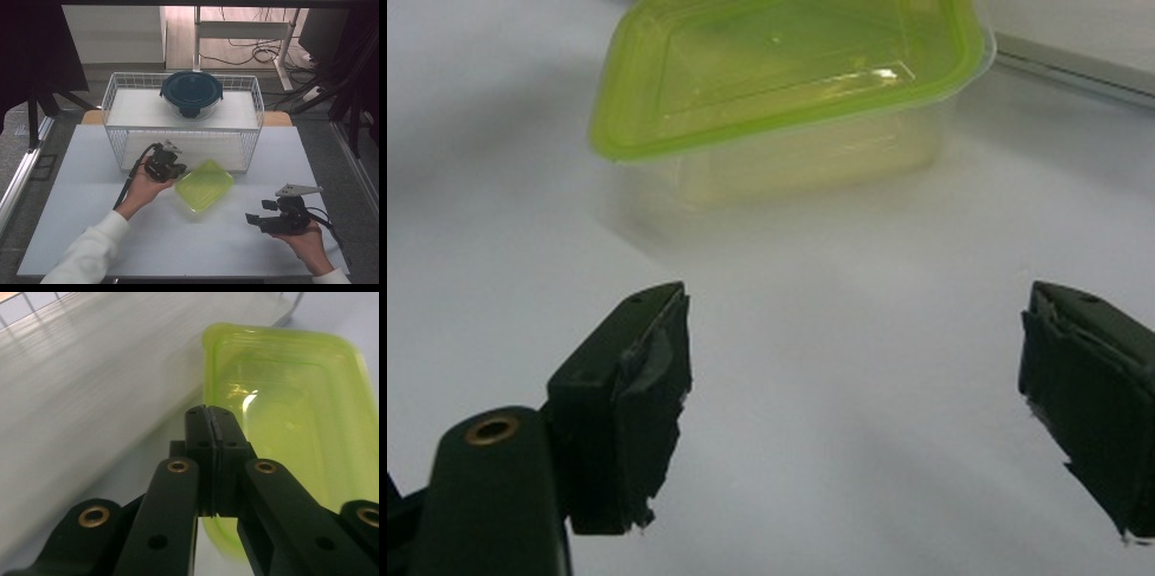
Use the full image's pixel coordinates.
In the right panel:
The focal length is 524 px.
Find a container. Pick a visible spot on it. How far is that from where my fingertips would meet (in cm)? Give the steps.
Where the fingertips would meet: at (852, 318), depth ≈ 11.2 cm
Container: at (783, 73), depth ≈ 24.5 cm
Ahead = object depth - fingertip depth = 24.5 - 11.2 = 13.3 cm
Right of the fingertips ≈ -2.1 cm
Down from the fingertips ≈ -10.7 cm
Distance = √(ahead² + right² + down²) = √(13.3² + (-2.1)² + (-10.7)²) = 17.2 cm
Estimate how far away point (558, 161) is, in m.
0.283
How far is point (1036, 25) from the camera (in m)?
0.226
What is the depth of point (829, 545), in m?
0.159
